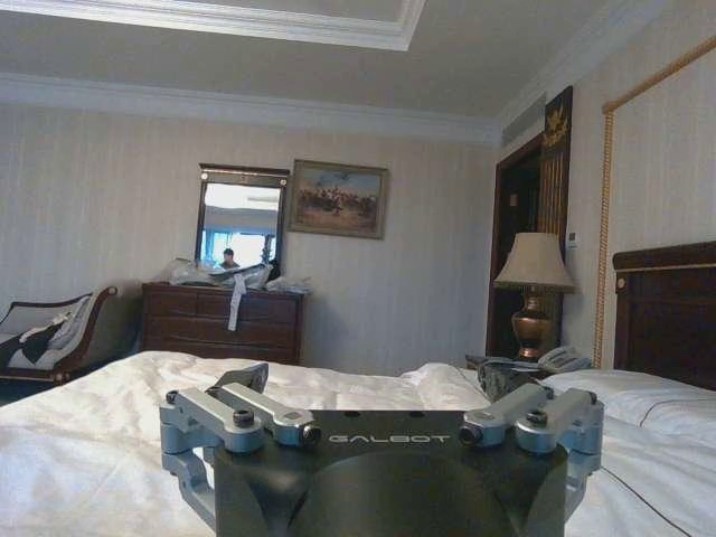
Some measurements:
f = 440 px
[INFO] point-to-point distance the surface at (x=584, y=290)–the bed seen at (x=91, y=449): 2.4 meters
[INFO] farther of the surface at (x=563, y=58) and the bed seen at (x=91, y=449): the surface at (x=563, y=58)
[INFO] depth difference (the surface at (x=176, y=143) farther than the surface at (x=526, y=313)): 1.2 meters
[INFO] front-most of the surface at (x=633, y=271), the surface at (x=584, y=290): the surface at (x=633, y=271)
[INFO] distance camera to the surface at (x=124, y=346): 3.3 meters
[INFO] the surface at (x=529, y=43) distance from lens: 2.7 meters
